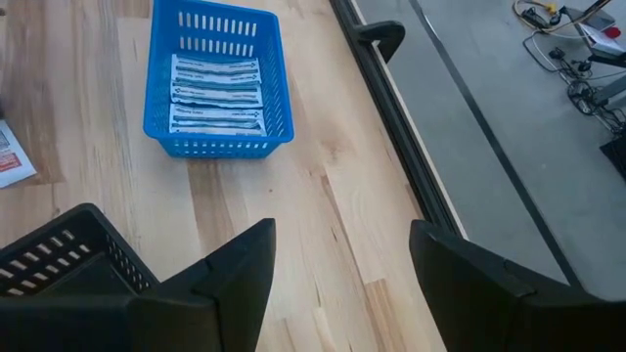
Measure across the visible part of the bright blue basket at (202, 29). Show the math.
Actual span ≈ 11.4 cm
Edges: (148, 79), (286, 79)
Apparent span = 286 - 148 = 138 px
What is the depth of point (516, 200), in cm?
160.2
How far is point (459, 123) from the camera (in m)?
1.723
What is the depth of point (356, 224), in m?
0.312
